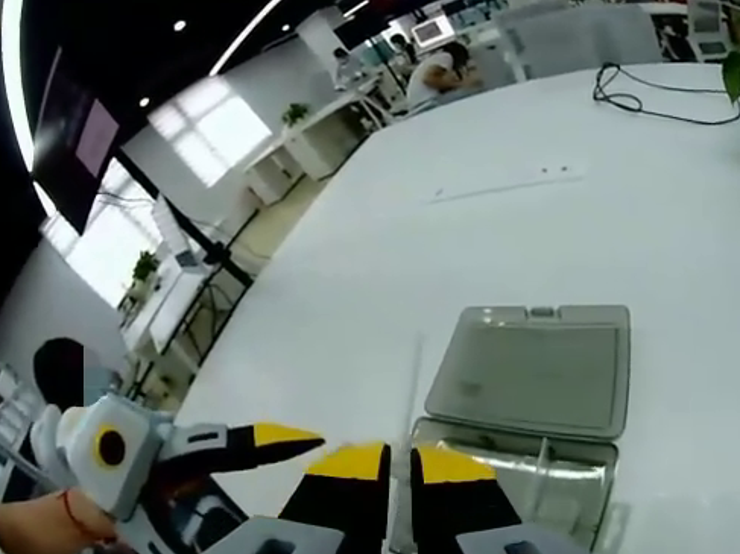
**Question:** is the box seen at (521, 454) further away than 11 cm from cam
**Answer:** Yes.

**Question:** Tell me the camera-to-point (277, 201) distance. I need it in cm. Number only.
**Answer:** 470.5

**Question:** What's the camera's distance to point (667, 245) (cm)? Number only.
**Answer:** 22.7

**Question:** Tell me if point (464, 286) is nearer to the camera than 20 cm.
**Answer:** No.

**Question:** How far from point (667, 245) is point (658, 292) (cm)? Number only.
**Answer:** 6.7

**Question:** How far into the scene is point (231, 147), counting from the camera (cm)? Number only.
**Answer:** 463.2

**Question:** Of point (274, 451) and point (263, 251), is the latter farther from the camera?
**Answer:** Yes.

